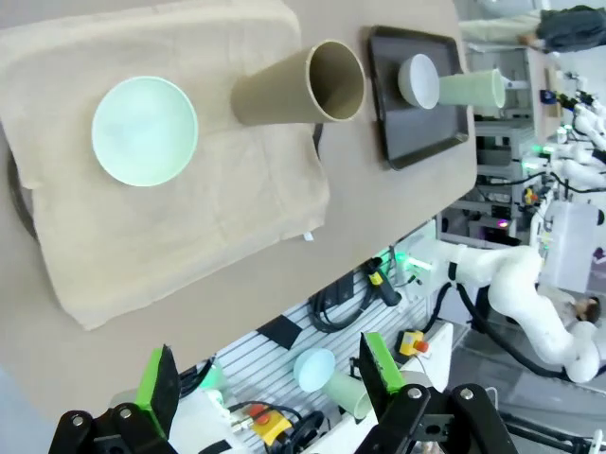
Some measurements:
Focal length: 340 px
Input: How far off is the surface at (538, 47) from whoever took this picture in meters? Tell me briefly.
Output: Approximately 1.758 m.
Input: Is distance camera to the surface at (308, 219) smaller than 0.9 m? Write 1 for yes and 0 for no.
Output: 1
Input: Distance to the surface at (332, 404) exceeds distance to the surface at (325, 49) by how much in meters? Tell me briefly.
Output: 0.592 m behind.
Input: How far off is the surface at (25, 65) from whoever took this picture in meters? Tell me briefly.
Output: 0.247 m.
Input: The surface at (208, 19) and the surface at (530, 194): which of them is farther from the lens? Answer in a sentence.
Output: The surface at (530, 194) is the more distant one.
Input: Straight-line distance, the surface at (332, 404) to the surface at (325, 49) in meters? Tell me briefly.
Output: About 0.917 m apart.
